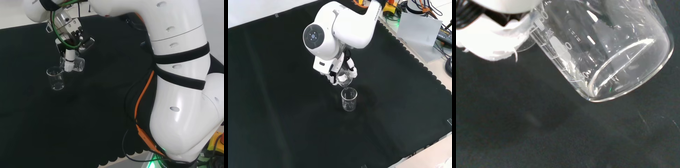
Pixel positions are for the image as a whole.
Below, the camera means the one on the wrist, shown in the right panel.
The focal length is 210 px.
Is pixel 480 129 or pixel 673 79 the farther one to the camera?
pixel 673 79

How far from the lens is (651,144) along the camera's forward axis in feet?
0.76

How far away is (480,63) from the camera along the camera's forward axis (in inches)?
9.50

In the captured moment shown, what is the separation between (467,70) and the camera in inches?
9.37

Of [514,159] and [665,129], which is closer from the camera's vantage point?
[514,159]

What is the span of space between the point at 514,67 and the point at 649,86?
156mm

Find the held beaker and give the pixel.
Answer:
(606, 52)

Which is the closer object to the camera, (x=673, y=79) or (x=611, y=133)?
(x=611, y=133)

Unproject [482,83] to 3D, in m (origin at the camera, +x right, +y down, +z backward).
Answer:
(-0.094, -0.001, -0.235)

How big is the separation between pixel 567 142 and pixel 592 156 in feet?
0.10

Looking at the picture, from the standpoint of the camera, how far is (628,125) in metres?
0.23

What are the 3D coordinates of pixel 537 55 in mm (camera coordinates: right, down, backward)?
(-37, -33, -249)

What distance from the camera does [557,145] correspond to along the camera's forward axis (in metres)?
0.22

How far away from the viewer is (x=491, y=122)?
22.4cm

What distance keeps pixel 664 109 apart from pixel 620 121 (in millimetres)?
53

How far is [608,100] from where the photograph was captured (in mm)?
241

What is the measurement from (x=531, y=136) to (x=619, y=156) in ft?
0.31

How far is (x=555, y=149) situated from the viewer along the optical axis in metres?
0.22
